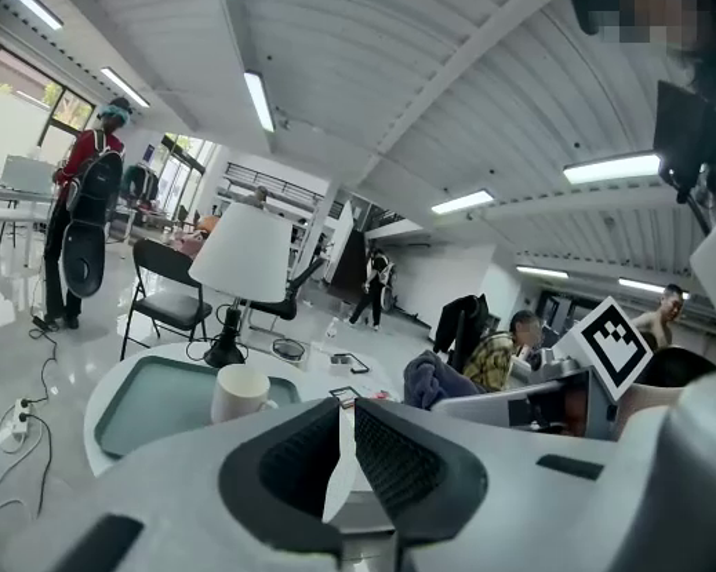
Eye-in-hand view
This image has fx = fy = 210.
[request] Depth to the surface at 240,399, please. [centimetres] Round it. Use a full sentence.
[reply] The surface at 240,399 lies at roughly 24 centimetres from the camera.
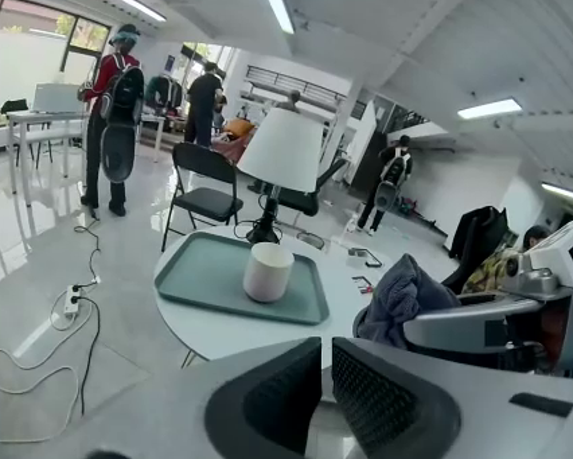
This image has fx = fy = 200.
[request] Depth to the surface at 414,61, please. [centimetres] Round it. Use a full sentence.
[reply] The surface at 414,61 lies at roughly 205 centimetres from the camera.
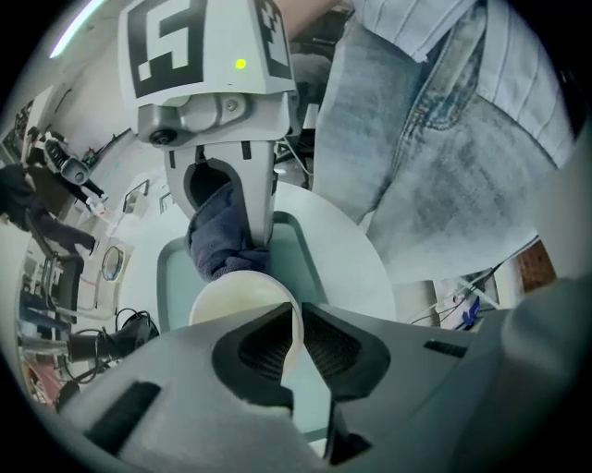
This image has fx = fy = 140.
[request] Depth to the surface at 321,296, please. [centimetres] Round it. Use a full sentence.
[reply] The surface at 321,296 lies at roughly 18 centimetres from the camera.
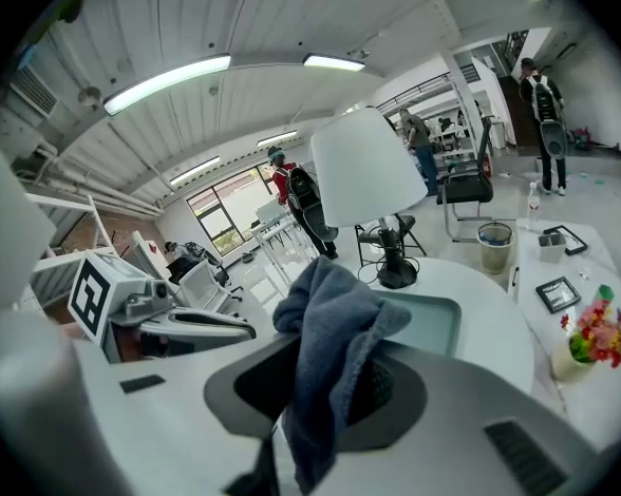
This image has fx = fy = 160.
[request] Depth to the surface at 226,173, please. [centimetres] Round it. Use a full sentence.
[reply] The surface at 226,173 lies at roughly 394 centimetres from the camera.
